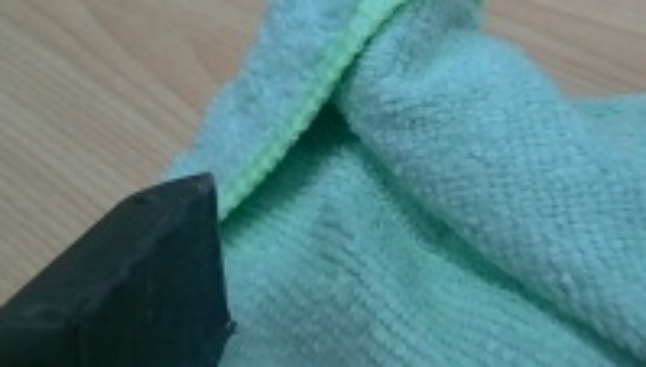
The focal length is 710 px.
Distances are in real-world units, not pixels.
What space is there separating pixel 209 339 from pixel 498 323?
36mm

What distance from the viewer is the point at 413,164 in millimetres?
92

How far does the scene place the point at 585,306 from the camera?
81 mm

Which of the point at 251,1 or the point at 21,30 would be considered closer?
the point at 251,1

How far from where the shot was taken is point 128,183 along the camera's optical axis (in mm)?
200

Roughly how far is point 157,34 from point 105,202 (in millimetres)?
64

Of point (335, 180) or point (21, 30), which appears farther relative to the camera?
point (21, 30)

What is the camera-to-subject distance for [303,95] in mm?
100

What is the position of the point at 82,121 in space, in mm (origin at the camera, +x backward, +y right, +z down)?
(-219, -69, -18)

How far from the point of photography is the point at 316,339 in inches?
3.77

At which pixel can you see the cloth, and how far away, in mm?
(482,319), 88 mm

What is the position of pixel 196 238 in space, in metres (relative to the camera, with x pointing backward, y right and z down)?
(-0.090, -0.015, 0.007)

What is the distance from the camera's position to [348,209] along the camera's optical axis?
0.098 meters

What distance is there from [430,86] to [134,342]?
48 mm

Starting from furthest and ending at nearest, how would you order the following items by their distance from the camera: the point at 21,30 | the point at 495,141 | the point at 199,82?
the point at 21,30
the point at 199,82
the point at 495,141

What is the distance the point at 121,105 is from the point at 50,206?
3.6cm

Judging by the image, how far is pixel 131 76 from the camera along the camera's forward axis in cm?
22.5

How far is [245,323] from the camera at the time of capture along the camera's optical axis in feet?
0.337
